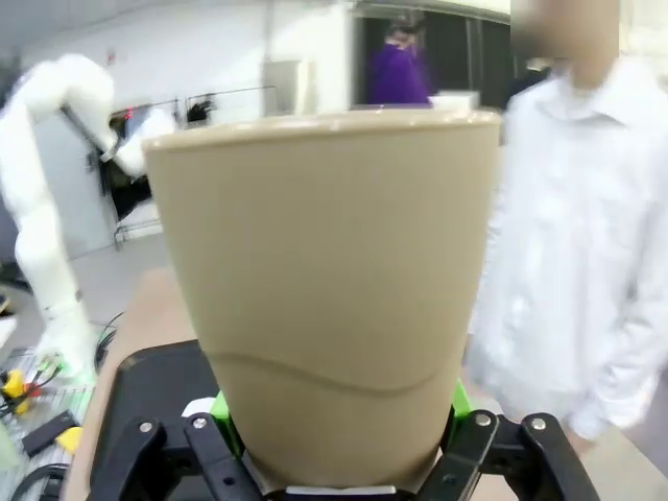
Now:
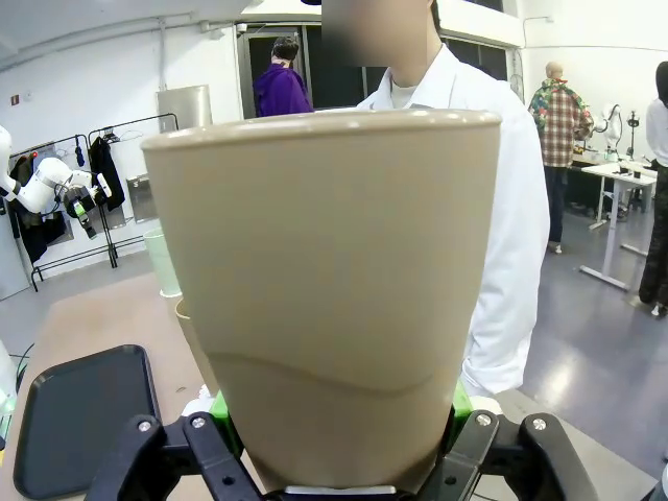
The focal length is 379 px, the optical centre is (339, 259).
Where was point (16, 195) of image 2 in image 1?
[112, 156]
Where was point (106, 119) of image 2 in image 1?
[205, 86]
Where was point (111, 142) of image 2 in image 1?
[208, 109]
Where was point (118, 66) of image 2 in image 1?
[220, 34]
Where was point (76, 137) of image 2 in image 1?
[175, 101]
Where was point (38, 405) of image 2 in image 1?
[124, 392]
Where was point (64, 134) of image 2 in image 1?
[161, 97]
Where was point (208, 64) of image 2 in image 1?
[313, 39]
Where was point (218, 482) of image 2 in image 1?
on the gripper
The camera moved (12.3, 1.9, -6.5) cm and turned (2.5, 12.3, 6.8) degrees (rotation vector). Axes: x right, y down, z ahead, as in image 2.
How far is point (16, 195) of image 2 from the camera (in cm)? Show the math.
Same point in image 1: (112, 156)
Lens distortion: too large to triangulate
Depth by eye ≈ 81.0 cm
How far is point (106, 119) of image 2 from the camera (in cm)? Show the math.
Same point in image 1: (205, 86)
Lens distortion: too large to triangulate
Depth by eye ≈ 323.7 cm
